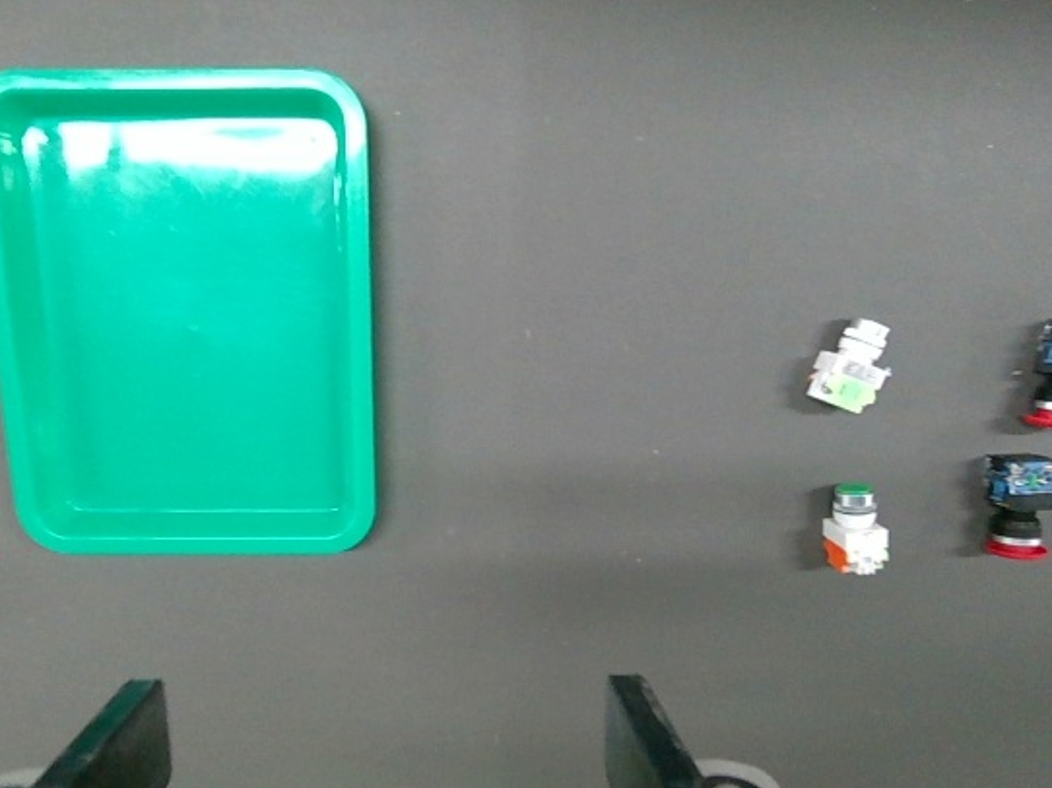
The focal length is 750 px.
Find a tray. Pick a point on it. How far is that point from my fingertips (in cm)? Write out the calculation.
Where the fingertips would meet: pixel (389, 727), depth: about 16.4 cm
Tray: pixel (173, 231), depth: about 52.9 cm
Forward = object depth - fingertip depth = 52.9 - 16.4 = 36.5 cm
Right of the fingertips: about -17.5 cm
Down from the fingertips: about -21.1 cm
Distance = sqrt(forward^2 + right^2 + down^2) = sqrt(36.5^2 + (-17.5)^2 + (-21.1)^2) = 45.6 cm
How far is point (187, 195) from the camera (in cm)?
52.3
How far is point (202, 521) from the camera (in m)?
0.570
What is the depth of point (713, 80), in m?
0.507
